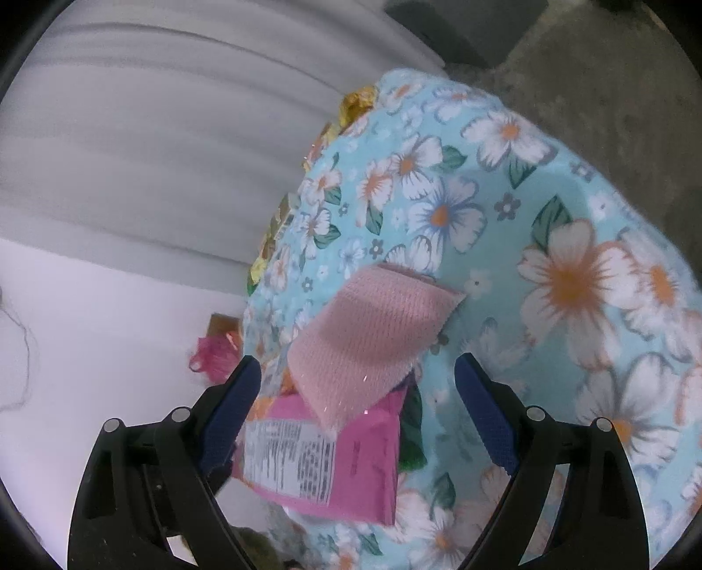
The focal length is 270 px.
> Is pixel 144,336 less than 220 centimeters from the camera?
Yes
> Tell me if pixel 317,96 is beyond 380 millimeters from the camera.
Yes
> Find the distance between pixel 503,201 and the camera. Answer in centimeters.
12.0
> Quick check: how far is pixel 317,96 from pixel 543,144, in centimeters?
97.6
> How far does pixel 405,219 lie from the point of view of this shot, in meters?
0.182
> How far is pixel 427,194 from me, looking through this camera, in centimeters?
16.8
